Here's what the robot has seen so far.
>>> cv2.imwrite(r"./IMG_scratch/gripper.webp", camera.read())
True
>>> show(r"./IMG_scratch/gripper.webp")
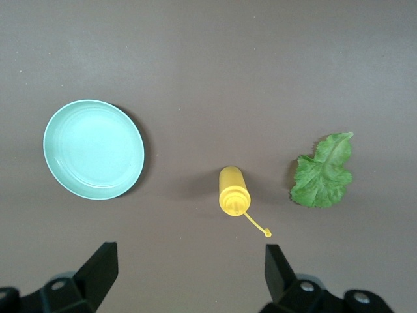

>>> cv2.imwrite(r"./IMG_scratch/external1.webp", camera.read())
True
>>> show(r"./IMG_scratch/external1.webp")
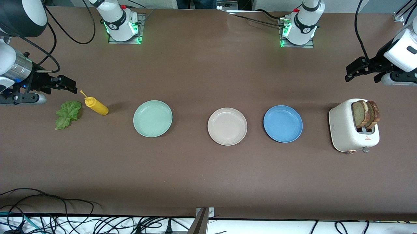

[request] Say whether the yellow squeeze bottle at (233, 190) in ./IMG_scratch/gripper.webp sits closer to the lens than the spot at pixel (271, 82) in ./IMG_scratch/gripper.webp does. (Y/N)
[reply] Y.
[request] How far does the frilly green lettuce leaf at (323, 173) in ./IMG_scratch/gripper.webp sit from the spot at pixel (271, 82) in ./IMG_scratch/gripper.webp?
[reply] ~20.7 centimeters.
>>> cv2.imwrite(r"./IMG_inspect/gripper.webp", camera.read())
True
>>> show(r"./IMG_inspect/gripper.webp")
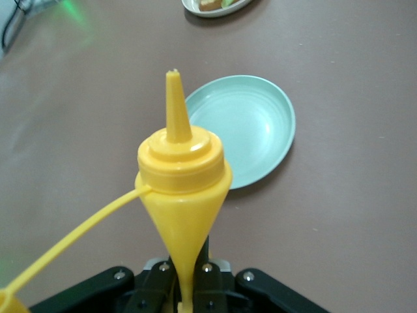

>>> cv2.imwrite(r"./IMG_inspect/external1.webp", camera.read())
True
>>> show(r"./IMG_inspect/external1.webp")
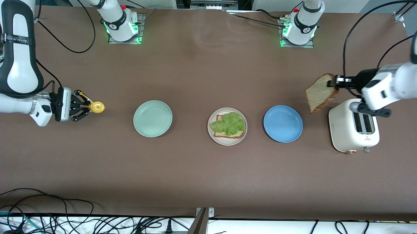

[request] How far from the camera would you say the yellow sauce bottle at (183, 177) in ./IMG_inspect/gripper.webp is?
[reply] ~9.7 centimeters.
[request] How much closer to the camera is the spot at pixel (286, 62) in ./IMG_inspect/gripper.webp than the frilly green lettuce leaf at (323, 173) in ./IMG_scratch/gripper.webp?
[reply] 6.9 centimeters.
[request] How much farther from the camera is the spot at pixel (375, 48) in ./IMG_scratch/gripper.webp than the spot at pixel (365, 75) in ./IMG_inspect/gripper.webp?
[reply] 8.3 centimeters.
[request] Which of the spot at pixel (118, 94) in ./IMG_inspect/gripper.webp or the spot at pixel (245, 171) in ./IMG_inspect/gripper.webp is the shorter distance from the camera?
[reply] The spot at pixel (245, 171) in ./IMG_inspect/gripper.webp.
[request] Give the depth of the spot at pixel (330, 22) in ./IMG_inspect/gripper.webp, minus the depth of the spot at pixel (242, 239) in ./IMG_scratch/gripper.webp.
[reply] -11.3 centimeters.
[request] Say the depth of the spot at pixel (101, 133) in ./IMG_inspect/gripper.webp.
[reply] ~50.9 centimeters.
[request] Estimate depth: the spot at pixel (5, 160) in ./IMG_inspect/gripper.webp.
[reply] ~57.6 centimeters.
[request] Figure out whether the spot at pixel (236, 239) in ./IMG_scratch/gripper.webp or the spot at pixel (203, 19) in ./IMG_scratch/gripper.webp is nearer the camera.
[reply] The spot at pixel (203, 19) in ./IMG_scratch/gripper.webp.
